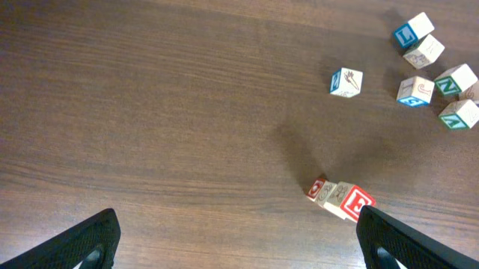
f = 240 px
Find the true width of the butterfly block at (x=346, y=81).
Around 3.8 cm across.
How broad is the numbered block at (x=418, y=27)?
That'd be about 3.0 cm.
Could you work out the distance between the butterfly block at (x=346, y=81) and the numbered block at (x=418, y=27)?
Close to 13.7 cm.
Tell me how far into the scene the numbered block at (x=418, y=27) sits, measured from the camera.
Depth: 34.1 cm.
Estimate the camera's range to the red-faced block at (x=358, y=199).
That's 25.1 cm.
